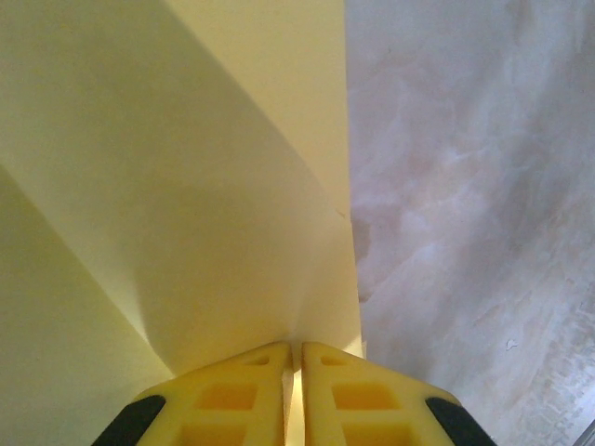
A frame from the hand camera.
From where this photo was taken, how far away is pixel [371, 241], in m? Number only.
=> 0.10
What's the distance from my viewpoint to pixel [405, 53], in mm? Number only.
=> 89
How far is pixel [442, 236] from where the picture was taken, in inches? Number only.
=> 5
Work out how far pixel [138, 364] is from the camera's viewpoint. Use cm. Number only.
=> 7
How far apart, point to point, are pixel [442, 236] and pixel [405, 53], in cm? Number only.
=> 6
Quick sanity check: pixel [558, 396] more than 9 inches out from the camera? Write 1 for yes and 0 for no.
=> 1
